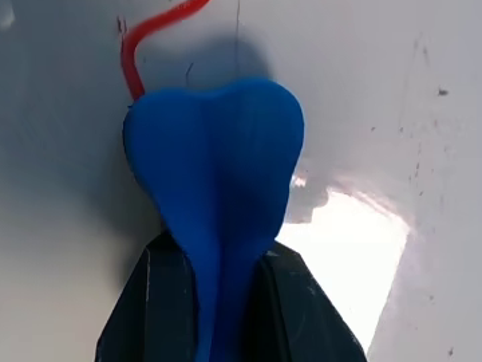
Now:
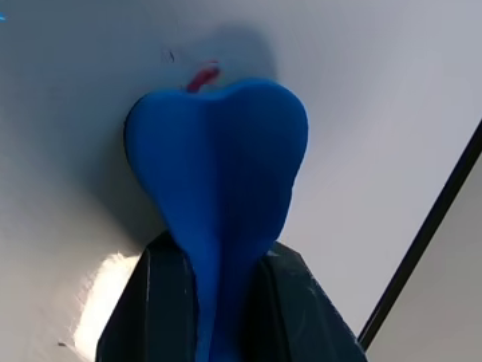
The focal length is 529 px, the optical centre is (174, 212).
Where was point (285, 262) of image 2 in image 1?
on the gripper
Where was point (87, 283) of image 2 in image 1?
[333, 105]
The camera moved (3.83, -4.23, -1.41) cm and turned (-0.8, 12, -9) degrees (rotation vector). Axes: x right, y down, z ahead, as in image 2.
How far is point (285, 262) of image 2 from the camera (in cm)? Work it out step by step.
Same point in image 1: it moves with the camera, so can't triangulate
Depth by eye ≈ 10.7 cm
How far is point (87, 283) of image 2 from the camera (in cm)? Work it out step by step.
Same point in image 1: (333, 105)
Lens distortion: small
Without the rotation = (333, 105) rotated by (0.8, -12, 9) degrees = (233, 119)
Shift in y = 119 - 283 = -164 px
Pixels from centre = 119 - 212 = -93 px
Depth = (focal length × move down - pixels from centre × move ahead) / shift = (529 × (-4.23) - (-93) × (-1.41)) / (-164) = (-2237.67 - 131.13) / (-164) = -2368.8 / (-164) = 14.4 cm
